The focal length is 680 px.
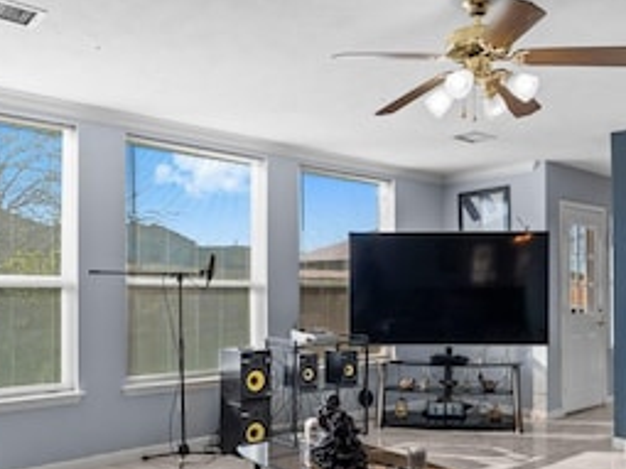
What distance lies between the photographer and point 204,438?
5001 millimetres

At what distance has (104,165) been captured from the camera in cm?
465

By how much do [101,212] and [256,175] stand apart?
139cm

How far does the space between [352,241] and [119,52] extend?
8.56 ft

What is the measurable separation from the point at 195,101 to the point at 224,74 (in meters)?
0.60

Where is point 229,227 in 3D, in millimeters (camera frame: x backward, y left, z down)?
(-5409, 640, -38)

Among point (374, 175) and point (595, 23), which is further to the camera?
point (374, 175)

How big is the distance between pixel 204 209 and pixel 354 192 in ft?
5.53

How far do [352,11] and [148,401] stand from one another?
3.09 meters

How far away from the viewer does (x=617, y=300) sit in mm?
4964

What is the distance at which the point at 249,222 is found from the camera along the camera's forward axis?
18.2 feet

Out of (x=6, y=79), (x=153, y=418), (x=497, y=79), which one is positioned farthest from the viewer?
(x=153, y=418)

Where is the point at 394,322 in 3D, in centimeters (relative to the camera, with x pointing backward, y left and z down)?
(-554, -69, 75)

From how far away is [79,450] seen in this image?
4.42 m

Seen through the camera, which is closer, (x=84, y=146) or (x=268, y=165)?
(x=84, y=146)

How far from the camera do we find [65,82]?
405 centimetres

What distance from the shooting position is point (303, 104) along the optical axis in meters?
4.41

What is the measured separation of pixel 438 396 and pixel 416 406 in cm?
23

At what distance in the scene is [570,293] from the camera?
20.5 feet

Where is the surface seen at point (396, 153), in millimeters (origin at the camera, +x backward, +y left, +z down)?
(-5911, -747, -684)

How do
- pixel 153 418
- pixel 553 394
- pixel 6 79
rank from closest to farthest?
pixel 6 79
pixel 153 418
pixel 553 394

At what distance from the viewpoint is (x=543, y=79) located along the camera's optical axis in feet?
12.6

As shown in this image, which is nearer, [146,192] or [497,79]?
[497,79]
